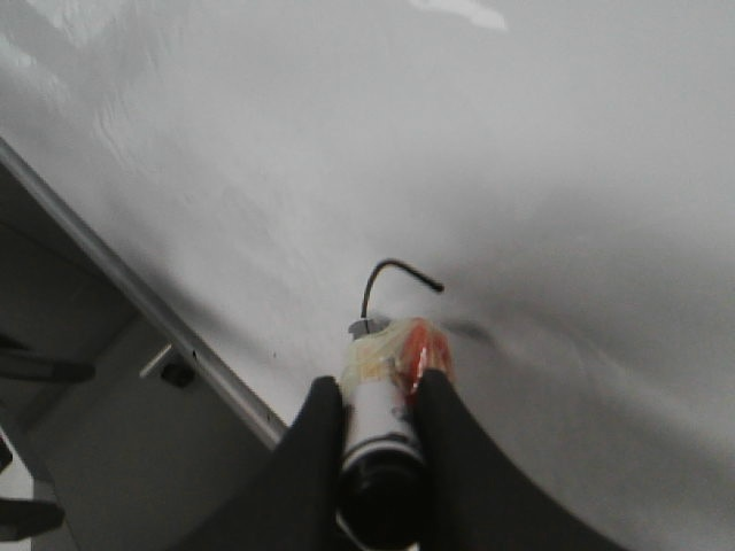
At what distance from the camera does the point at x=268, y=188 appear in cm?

~22.9 cm.

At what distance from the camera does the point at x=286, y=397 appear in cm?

~26.2 cm.

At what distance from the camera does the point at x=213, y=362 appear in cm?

~30.0 cm.

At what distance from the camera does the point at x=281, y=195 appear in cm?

~22.4 cm.

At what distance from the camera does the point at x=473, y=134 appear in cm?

~16.3 cm.

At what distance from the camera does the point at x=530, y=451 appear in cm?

~18.3 cm.

